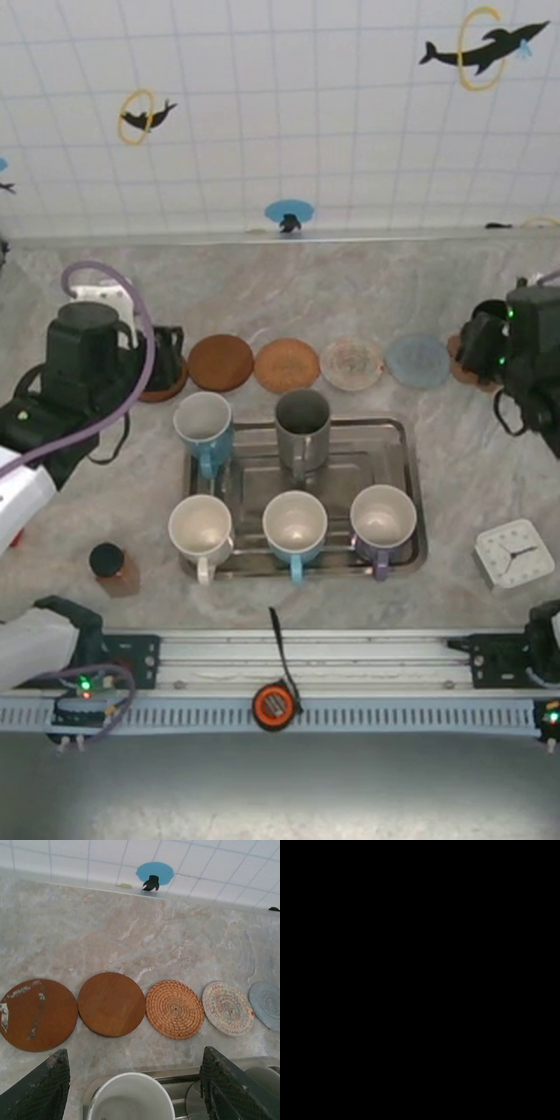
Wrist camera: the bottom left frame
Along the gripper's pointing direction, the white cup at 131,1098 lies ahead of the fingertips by 4.9 in.
